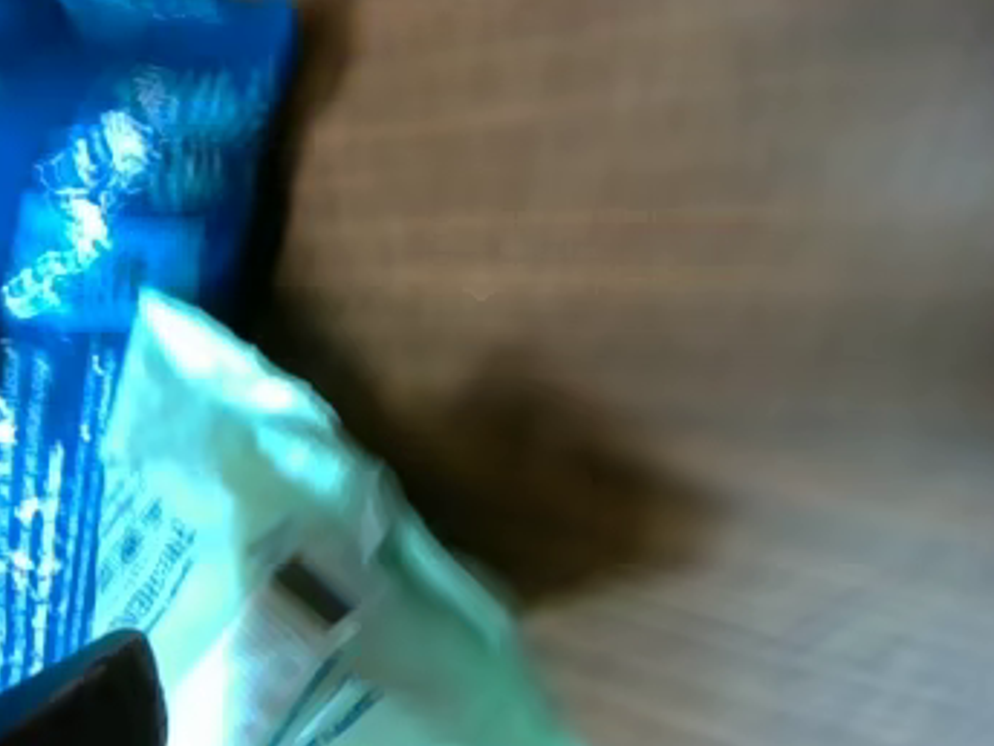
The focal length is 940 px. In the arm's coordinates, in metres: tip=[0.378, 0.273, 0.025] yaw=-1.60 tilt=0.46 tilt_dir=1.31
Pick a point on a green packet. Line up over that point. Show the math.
Green packet: at (351, 689)
Spot straight below the gripper: (696, 531)
Gap right in the picture ≈ -0.027 m
Gap up in the picture ≈ -0.007 m
Picture right, in the arm's axes = (cos(yaw), sin(yaw)) = (cos(-1.60), sin(-1.60)) = (-0.029, -1.000)
Picture up, in the arm's axes = (-sin(yaw), cos(yaw)) = (1.000, -0.029)
Move = gap right × picture right + gap up × picture up = -0.027 × (-0.029, -1.000) + (-0.007) × (1.000, -0.029) = (-0.006, 0.027) m
Target = tip + move = (0.378, 0.273) + (-0.006, 0.027) = (0.372, 0.300) m
Distance to move = √((-0.006)² + 0.027²) = 0.028 m
Lined up before moving (within 0.02 m)? 0.028 ≥ 0.02, so no
